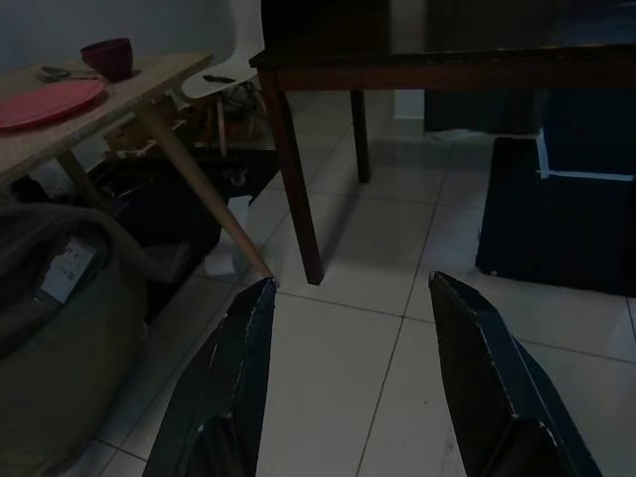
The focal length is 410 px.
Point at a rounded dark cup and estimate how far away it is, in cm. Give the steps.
Position in the image: (109, 57)
Opposite edges: (90, 66), (131, 56)
Apparent span = sqrt((131 - 90)**2 + (66 - 56)**2) = 42 px
Physical span ~ 7.4 cm
Distance = focal length * physical span / apparent span = 410 * 7.4 / 42 = 72.2 cm
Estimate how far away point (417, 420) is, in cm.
81.1
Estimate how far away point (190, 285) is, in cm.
120.7
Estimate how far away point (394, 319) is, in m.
1.009
